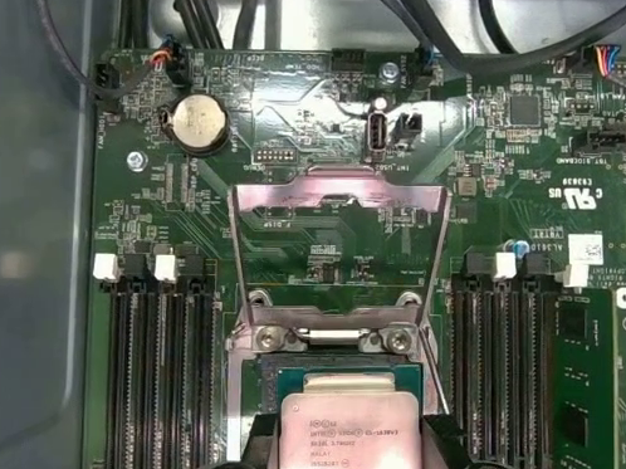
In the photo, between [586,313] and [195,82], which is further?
[195,82]

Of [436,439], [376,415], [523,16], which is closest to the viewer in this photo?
[436,439]

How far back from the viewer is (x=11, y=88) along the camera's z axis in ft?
0.468

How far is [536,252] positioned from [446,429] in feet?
0.248

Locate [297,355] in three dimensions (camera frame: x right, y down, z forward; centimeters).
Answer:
(-0.5, 4.0, 16.6)

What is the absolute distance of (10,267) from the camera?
0.142 meters

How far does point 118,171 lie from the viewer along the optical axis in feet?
0.616

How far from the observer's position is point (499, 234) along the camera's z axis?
18.5 cm

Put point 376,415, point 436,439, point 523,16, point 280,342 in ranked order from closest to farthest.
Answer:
point 436,439
point 376,415
point 280,342
point 523,16

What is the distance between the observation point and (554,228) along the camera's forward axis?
185 millimetres

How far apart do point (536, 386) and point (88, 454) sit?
0.534ft

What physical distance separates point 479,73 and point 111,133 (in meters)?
0.138

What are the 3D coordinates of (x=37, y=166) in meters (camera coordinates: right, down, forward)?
(-0.086, -0.021, 0.155)

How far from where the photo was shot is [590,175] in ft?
0.612

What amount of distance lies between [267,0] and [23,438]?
18.2 centimetres

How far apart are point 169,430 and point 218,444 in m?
0.018

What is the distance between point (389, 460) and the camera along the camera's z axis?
5.92 inches

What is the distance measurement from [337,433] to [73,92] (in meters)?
0.147

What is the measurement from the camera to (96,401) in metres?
0.179

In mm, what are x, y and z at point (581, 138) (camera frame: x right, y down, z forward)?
(102, -36, 188)

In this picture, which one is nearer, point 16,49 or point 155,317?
point 16,49

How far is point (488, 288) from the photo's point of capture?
7.01 inches
